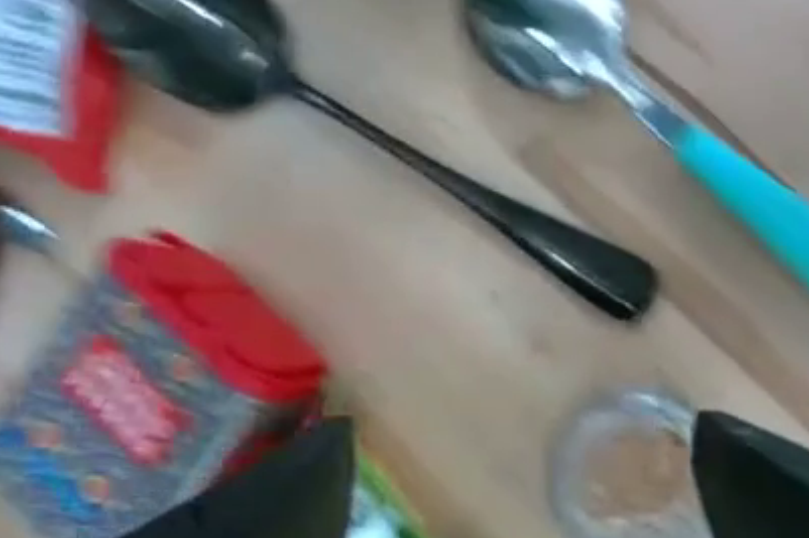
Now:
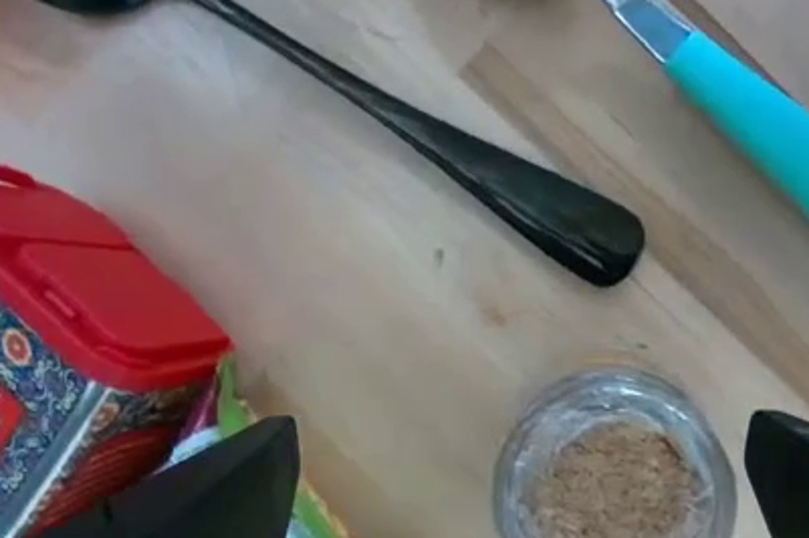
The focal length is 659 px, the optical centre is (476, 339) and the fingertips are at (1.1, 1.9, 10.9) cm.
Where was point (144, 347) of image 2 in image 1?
[273, 369]
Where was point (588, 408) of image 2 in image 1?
[615, 411]
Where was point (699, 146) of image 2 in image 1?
[700, 211]
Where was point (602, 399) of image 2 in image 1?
[624, 405]
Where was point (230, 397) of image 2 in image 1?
[334, 410]
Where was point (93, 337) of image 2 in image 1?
[239, 361]
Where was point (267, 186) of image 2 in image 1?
[359, 243]
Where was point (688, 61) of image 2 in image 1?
[692, 147]
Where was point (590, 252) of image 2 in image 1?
[615, 294]
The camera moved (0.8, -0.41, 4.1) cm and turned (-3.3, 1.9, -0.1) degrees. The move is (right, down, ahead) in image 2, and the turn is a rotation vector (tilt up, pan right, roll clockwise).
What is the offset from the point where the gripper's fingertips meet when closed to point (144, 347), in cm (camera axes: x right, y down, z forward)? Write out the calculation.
Match in image 1: (273, 369)
Lens distortion: small
Without the rotation = (273, 369) rotated by (3.3, -1.9, 0.1) degrees = (249, 331)
Disparity in x = 249 − 144 = 105 px
Pixels from centre = 249 − 476 = -227 px
Depth = (focal length × move right − pixels from centre × move ahead) / disparity = (659 × 0.8 − (-227) × 4.1) / 105 = (527.2 − (-930.7)) / 105 = 1457.9 / 105 = 13.9 cm
Right of the camera = (x − centre x) × depth / focal length = (144 − 476) × 13.9 / 659 = -7.0 cm
Down from the camera = (y − centre y) × depth / focal length = (347 − 339) × 13.9 / 659 = 0.2 cm
From the fingertips = (right, down, depth) − fingertips = (-7.0, 0.2, 13.9) − (1.1, 1.9, 10.9) = (-8.1, -1.7, 3.0) cm
Between the fingers? no
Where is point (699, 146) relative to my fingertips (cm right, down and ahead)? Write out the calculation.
Match in image 1: (700, 211)
Lens distortion: small
Without the rotation = (700, 211) rotated by (3.3, -1.9, 0.1) degrees = (679, 173)
Disparity in y = 173 − 146 = 27 px
Pixels from centre = 173 − 339 = -166 px
Depth = (focal length × move down − pixels from centre × move ahead) / disparity = (659 × (-0.41) − (-166) × 4.1) / 27 = (-270.19 − (-680.6)) / 27 = 410.41 / 27 = 15.2 cm
Right of the camera = (x − centre x) × depth / focal length = (699 − 476) × 15.2 / 659 = 5.1 cm
Down from the camera = (y − centre y) × depth / focal length = (146 − 339) × 15.2 / 659 = -4.5 cm
From the fingertips = (right, down, depth) − fingertips = (5.1, -4.5, 15.2) − (1.1, 1.9, 10.9) = (4.0, -6.4, 4.3) cm
Between the fingers? no
